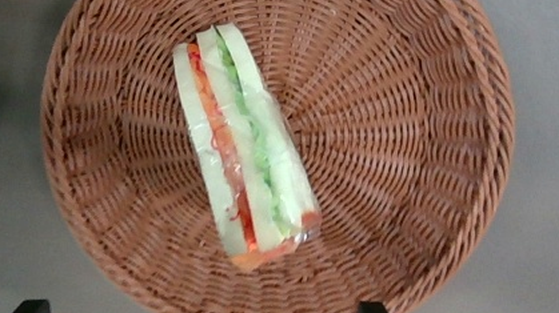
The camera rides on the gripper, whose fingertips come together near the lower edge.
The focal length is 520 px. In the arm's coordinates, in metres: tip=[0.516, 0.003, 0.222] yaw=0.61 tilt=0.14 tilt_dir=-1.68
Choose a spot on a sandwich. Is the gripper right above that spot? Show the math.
Sandwich: pixel (243, 151)
Going straight down, the gripper lands at: (242, 183)
Gap right in the picture ~ 0.000 m
Gap up in the picture ~ 0.014 m
Picture right, in the arm's axes = (cos(yaw), sin(yaw)) = (cos(0.61), sin(0.61)) = (0.820, 0.573)
Picture up, in the arm's axes = (-sin(yaw), cos(yaw)) = (-0.573, 0.820)
Move = gap right * picture right + gap up * picture up = 0.000 * (0.820, 0.573) + 0.014 * (-0.573, 0.820) = (-0.008, 0.011) m
Target = tip + move = (0.516, 0.003) + (-0.008, 0.011) = (0.508, 0.014) m
Distance to move = sqrt((-0.008)**2 + 0.011**2) = 0.014 m
Lined up (within 0.02 m)? 0.014 < 0.02, so yes
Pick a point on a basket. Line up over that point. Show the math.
Basket: pixel (403, 56)
Going straight down, the gripper lands at: (242, 183)
Gap right in the picture ~ 0.099 m
Gap up in the picture ~ 0.056 m
Picture right, in the arm's axes = (cos(yaw), sin(yaw)) = (cos(0.61), sin(0.61)) = (0.820, 0.573)
Picture up, in the arm's axes = (-sin(yaw), cos(yaw)) = (-0.573, 0.820)
Move = gap right * picture right + gap up * picture up = 0.099 * (0.820, 0.573) + 0.056 * (-0.573, 0.820) = (0.049, 0.103) m
Target = tip + move = (0.516, 0.003) + (0.049, 0.103) = (0.565, 0.106) m
Distance to move = sqrt(0.049**2 + 0.103**2) = 0.114 m
Lined up before the move (within 0.02 m)? 0.114 >= 0.02, so no
